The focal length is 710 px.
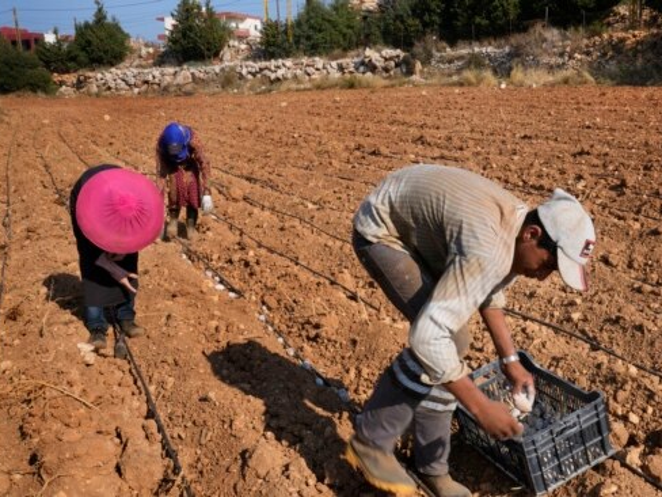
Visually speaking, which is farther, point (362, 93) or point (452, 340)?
point (362, 93)

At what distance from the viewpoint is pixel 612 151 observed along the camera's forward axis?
299 inches

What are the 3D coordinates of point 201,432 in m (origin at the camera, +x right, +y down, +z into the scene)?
(-0.63, 0.89, 3.47)

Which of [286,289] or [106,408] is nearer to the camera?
[106,408]

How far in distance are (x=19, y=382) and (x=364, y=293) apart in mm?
2203

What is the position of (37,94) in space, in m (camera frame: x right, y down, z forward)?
(-12.67, -6.66, 31.37)

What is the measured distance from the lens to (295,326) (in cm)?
457

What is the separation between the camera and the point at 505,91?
46.7 feet

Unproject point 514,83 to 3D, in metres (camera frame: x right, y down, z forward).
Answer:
(4.15, -3.72, 15.86)

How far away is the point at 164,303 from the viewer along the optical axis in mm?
4985

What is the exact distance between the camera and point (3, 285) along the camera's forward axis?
215 inches

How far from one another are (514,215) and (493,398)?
51.1 inches

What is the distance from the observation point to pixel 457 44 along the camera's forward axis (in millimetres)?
26963

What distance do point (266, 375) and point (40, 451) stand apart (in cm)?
117

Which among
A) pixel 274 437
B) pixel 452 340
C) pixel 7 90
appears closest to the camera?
pixel 452 340

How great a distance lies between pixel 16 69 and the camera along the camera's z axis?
32.1m

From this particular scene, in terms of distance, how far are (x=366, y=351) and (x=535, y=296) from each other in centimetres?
129

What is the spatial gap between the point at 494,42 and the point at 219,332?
22.9 m

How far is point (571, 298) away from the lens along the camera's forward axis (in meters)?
4.50

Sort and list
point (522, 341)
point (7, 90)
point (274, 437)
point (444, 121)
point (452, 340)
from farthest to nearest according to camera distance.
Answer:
point (7, 90) > point (444, 121) > point (522, 341) > point (274, 437) > point (452, 340)

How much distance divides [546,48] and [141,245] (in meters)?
18.6

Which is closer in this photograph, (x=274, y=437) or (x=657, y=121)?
(x=274, y=437)

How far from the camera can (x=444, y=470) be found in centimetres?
281
